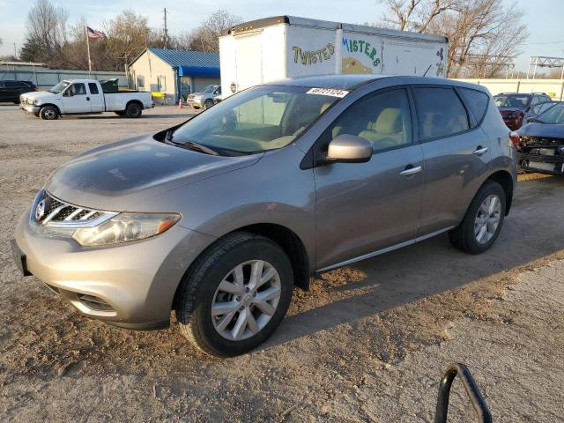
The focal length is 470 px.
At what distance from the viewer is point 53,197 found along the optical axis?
291 centimetres

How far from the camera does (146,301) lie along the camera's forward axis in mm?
2525

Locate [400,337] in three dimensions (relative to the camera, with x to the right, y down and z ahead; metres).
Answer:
(0.80, 0.86, 3.18)

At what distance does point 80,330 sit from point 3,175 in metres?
6.19

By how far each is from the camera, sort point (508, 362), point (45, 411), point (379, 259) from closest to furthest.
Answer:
1. point (45, 411)
2. point (508, 362)
3. point (379, 259)

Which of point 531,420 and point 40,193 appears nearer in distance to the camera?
point 531,420

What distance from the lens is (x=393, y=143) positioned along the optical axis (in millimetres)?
3691

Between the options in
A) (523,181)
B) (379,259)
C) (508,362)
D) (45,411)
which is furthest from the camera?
(523,181)

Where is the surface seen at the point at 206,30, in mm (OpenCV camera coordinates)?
(-11163, -26831, 69375)

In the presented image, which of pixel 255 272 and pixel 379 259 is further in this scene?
pixel 379 259

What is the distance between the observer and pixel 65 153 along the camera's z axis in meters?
10.9

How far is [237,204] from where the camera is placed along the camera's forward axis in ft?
8.96

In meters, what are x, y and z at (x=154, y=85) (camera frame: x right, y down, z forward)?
(-11.71, -11.63, 43.06)

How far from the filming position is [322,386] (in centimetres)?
266

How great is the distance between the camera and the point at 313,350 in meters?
3.02

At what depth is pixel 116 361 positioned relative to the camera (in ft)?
9.39

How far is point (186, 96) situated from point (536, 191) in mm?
37092

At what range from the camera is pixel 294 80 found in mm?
4094

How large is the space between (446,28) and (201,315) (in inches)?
1992

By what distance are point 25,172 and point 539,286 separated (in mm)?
8286

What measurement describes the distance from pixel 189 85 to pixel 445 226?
39.8 m

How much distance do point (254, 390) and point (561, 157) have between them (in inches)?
291
